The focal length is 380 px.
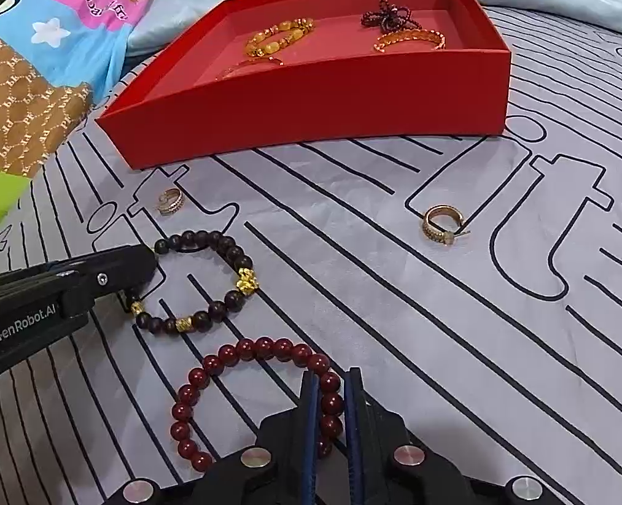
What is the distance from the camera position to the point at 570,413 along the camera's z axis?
0.318ft

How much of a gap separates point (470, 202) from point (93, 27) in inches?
23.71

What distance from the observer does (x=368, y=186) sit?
178 millimetres

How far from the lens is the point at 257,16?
1.160ft

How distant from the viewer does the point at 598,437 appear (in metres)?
0.088

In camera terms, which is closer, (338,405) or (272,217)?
(338,405)

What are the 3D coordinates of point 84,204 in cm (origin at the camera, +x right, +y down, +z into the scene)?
(-16.7, -3.9, 24.4)

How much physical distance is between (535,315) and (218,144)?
18.9cm

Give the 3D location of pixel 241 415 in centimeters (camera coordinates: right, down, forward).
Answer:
(-2.6, 5.9, 12.8)

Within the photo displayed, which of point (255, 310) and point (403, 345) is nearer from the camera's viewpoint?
point (403, 345)

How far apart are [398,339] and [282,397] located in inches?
1.85

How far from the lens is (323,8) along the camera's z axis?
1.107ft

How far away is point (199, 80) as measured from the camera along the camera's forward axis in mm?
312

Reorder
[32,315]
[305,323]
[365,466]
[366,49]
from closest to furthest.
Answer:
[365,466] → [32,315] → [305,323] → [366,49]

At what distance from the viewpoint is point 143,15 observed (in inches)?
18.82

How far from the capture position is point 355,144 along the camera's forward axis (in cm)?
19.9

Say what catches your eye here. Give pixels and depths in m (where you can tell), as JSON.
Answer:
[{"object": "red bead bracelet", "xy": [257, 353]}, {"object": "tray", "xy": [318, 105], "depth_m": 0.186}]

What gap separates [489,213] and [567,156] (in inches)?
2.60
